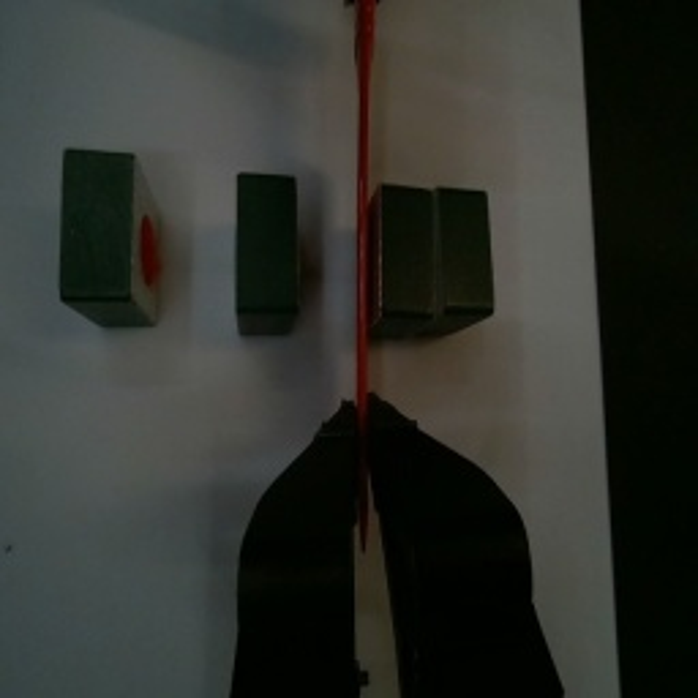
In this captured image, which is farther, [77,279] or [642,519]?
[642,519]

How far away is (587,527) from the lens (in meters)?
0.16

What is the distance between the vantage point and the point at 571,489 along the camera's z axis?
160 millimetres

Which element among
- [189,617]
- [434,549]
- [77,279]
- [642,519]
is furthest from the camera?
[642,519]

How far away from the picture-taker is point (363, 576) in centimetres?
14.4

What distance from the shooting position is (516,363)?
0.534 ft

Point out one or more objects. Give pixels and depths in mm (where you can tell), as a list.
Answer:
- white board (194,437): 141 mm
- single block (271,252): 117 mm
- thin red knife (363,192)

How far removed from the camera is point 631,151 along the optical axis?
0.601ft

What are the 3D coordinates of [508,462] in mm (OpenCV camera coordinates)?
(59, 31, 157)

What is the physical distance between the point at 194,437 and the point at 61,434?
0.04 meters

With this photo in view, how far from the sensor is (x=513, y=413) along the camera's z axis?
6.30 inches

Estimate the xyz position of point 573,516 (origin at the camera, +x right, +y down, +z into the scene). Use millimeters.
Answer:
(85, 47, 159)

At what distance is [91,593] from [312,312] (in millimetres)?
98

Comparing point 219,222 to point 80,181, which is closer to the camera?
point 80,181

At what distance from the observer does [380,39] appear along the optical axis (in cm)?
17.1

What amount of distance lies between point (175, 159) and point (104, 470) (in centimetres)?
8.5

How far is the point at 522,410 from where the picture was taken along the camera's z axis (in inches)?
6.32

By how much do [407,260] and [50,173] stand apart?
0.13 metres
